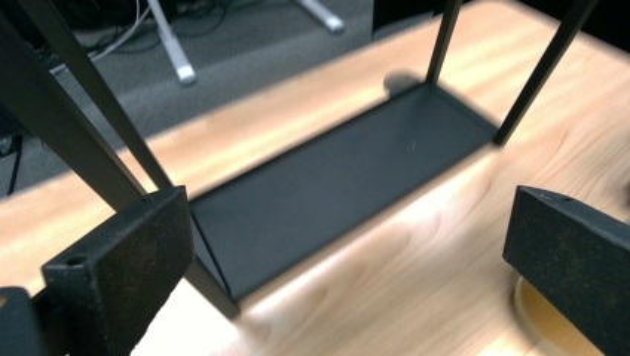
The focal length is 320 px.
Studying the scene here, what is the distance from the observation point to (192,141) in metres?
0.37

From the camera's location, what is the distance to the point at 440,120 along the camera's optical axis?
1.201 feet

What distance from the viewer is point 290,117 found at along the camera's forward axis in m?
0.39

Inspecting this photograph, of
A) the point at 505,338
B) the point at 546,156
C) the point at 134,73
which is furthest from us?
the point at 134,73

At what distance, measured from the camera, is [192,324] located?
0.26 metres

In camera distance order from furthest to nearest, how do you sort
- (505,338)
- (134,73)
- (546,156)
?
(134,73) > (546,156) > (505,338)

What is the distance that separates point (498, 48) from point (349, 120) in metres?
0.27

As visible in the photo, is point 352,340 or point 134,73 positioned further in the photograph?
point 134,73

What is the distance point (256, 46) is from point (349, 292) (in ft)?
5.41

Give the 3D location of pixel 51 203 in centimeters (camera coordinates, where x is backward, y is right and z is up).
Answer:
(-36.0, -29.7, -2.9)

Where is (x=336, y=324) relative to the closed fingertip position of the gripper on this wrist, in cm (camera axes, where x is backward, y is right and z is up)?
(-14.1, 0.7, -10.8)

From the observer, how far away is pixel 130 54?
1.68 m

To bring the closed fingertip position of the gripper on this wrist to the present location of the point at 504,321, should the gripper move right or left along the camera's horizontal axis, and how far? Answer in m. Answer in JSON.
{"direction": "right", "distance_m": 0.139}

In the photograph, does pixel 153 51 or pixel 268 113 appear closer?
pixel 268 113

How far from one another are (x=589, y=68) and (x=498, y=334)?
0.38 m

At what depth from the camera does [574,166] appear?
1.082ft

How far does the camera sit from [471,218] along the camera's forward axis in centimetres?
30.1

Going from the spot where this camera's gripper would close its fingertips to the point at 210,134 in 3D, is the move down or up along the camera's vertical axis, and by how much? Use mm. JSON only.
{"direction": "up", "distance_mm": 59}

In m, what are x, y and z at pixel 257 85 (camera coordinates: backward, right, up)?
(-1.507, -0.268, 0.436)

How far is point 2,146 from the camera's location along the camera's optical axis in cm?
126.9

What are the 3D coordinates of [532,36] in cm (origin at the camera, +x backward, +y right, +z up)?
(-47.1, 32.0, 20.9)

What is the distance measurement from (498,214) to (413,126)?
0.413ft

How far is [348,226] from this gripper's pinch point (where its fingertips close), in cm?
18.8

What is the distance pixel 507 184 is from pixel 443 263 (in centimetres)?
11.3

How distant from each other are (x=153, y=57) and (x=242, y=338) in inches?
70.18

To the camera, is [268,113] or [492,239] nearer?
[492,239]

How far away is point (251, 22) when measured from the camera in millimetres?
1816
